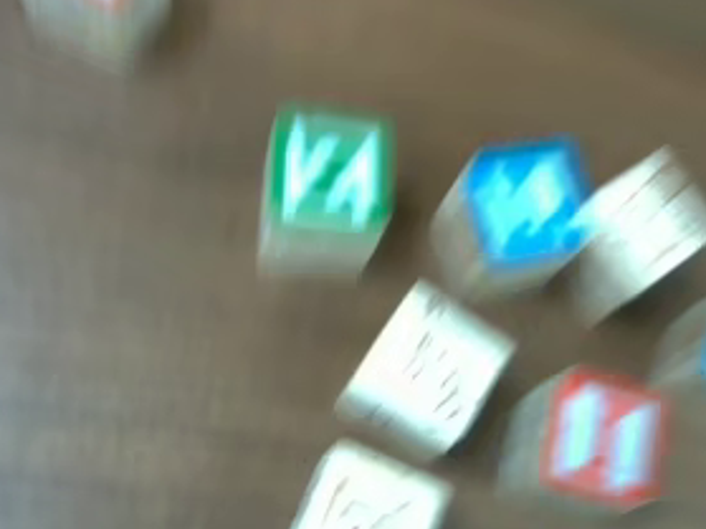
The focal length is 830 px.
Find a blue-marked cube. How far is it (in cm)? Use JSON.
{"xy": [504, 229], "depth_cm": 22.2}
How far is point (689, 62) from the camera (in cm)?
29.7
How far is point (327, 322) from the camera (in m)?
0.23
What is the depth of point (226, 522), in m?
0.21
